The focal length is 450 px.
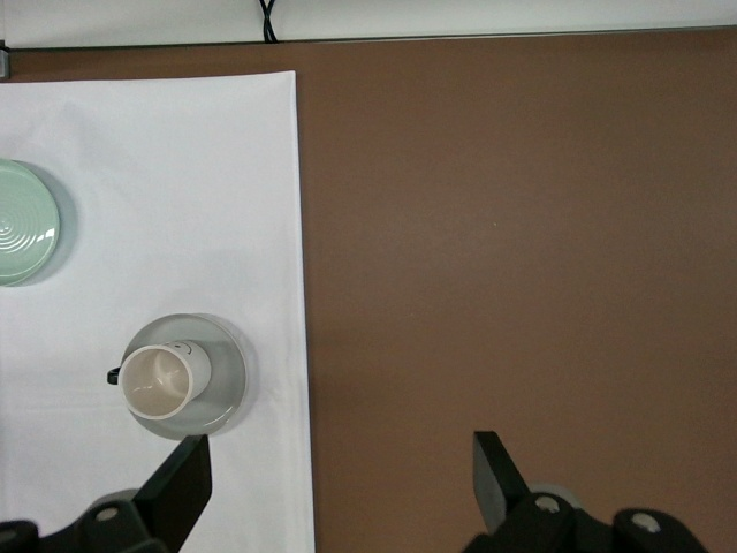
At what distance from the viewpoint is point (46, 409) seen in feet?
2.145

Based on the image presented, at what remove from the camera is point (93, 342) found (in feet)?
2.144

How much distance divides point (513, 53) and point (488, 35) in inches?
1.77

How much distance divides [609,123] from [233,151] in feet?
1.824

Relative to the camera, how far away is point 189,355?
0.599m

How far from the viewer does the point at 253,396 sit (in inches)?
25.74

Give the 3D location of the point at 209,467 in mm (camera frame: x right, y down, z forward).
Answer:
(-54, 63, 148)

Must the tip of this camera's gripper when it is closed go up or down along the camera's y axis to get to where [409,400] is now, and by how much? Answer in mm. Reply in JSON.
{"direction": "down", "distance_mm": 119}

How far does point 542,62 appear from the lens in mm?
652

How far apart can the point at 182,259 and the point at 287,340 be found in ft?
0.638

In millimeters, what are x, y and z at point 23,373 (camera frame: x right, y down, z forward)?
(-515, 142, 654)

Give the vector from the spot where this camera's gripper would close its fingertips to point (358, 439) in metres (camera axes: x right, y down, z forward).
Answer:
(-0.008, 0.178, 0.491)

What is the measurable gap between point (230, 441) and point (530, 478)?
0.445 metres

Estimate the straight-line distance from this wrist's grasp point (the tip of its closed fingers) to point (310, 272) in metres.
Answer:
0.502

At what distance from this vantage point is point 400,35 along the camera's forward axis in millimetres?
653

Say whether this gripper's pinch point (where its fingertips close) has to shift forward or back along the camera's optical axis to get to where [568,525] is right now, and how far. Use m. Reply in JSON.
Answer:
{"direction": "back", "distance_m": 0.067}

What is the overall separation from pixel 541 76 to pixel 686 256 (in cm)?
34.1

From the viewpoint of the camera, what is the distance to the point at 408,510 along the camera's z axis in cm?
65.5

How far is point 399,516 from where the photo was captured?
0.655m

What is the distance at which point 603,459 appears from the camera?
65.3cm

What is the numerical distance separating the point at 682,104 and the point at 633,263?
0.245 m

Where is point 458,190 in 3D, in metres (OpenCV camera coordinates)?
(0.128, -0.129, 0.654)
